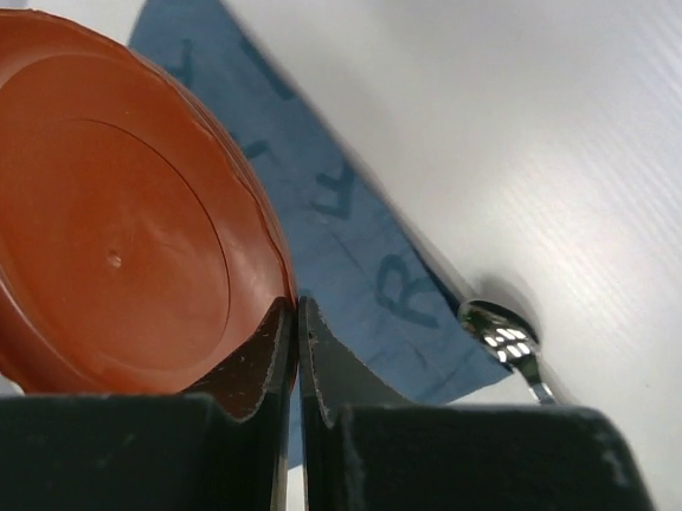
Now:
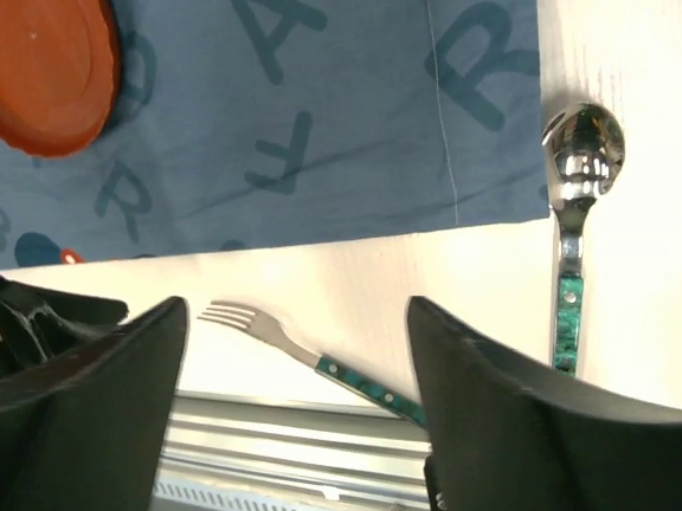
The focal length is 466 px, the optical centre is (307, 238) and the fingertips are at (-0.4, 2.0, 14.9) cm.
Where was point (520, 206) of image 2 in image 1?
[484, 373]
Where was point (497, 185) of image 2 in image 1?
[462, 362]
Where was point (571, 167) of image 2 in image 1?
[491, 341]
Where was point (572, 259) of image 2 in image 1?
[547, 400]
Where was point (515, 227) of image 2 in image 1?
[496, 387]
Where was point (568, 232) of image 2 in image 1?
[533, 381]
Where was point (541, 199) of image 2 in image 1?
[494, 364]
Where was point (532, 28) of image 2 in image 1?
[417, 264]
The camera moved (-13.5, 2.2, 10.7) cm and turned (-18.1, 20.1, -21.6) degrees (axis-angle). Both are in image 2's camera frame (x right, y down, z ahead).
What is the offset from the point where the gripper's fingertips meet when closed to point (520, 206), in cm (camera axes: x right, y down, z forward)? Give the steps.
Same point in image 1: (484, 373)
Lens distortion: small
Without the rotation = (484, 373) rotated by (18.1, -20.1, 21.6) degrees = (282, 242)
Shift in x = 282 − 520 = -238 px
Pixels from centre = 282 − 307 = -25 px
Depth = (focal length × move right − pixels from centre × move ahead) ÷ shift = (466 × (-13.5) − (-25) × 10.7) ÷ (-238) = (-6291 − (-267.5)) ÷ (-238) = -6023.5 ÷ (-238) = 25.3 cm
Right of the camera = (x − centre x) × depth ÷ focal length = (520 − 307) × 25.3 ÷ 466 = 11.6 cm
Down from the camera = (y − centre y) × depth ÷ focal length = (206 − 238) × 25.3 ÷ 466 = -1.7 cm
Offset = (right, down, depth) − fingertips = (11.6, -1.7, 25.3) − (-0.4, 2.0, 14.9) = (12.0, -3.7, 10.4) cm
Between the fingers? no
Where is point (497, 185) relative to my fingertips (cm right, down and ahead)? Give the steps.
Same point in image 1: (462, 362)
Lens distortion: small
Without the rotation = (462, 362) rotated by (18.1, -20.1, 21.6) degrees = (268, 227)
Shift in x = 268 − 497 = -229 px
Pixels from centre = 268 − 307 = -39 px
Depth = (focal length × move right − pixels from centre × move ahead) ÷ shift = (466 × (-13.5) − (-39) × 10.7) ÷ (-229) = (-6291 − (-417.3)) ÷ (-229) = -5873.7 ÷ (-229) = 25.6 cm
Right of the camera = (x − centre x) × depth ÷ focal length = (497 − 307) × 25.6 ÷ 466 = 10.4 cm
Down from the camera = (y − centre y) × depth ÷ focal length = (185 − 238) × 25.6 ÷ 466 = -2.9 cm
Offset = (right, down, depth) − fingertips = (10.4, -2.9, 25.6) − (-0.4, 2.0, 14.9) = (10.8, -4.9, 10.7) cm
Between the fingers? no
